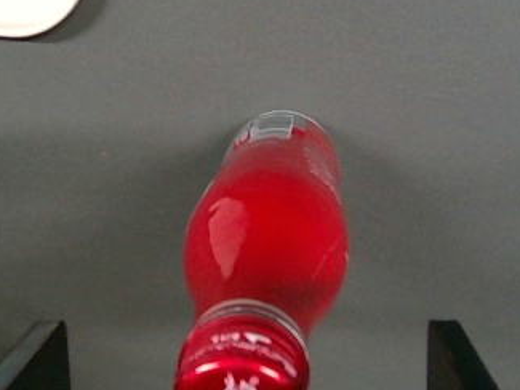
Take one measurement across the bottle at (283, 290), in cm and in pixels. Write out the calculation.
Real size: about 4.1 cm
Edges: (188, 283), (335, 295)
Size in pixels = sqrt((335 - 188)^2 + (295 - 283)^2) = 147 px
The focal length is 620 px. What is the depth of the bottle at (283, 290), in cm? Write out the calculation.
Depth = focal length * real size / size in pixels = 620 * 4.1 / 147 = 17.3 cm
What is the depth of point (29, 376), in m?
0.119
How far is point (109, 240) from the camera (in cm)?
30.3
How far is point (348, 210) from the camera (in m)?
0.296
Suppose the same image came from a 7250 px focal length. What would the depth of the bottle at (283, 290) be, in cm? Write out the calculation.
Depth = focal length * real size / size in pixels = 7250 * 4.1 / 147 = 202.2 cm
